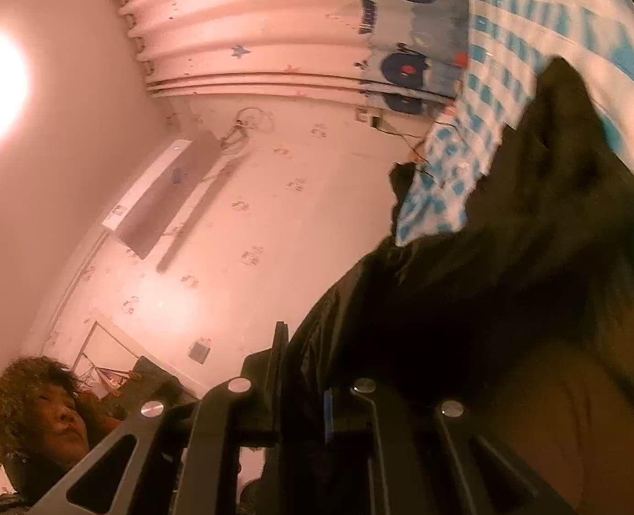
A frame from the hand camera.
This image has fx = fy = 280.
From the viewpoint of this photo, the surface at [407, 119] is 1.356 m away.
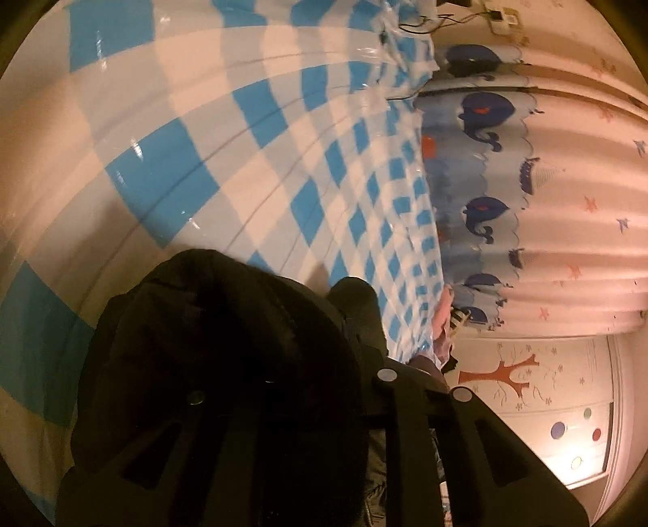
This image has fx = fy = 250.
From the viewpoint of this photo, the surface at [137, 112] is 0.083 m away.
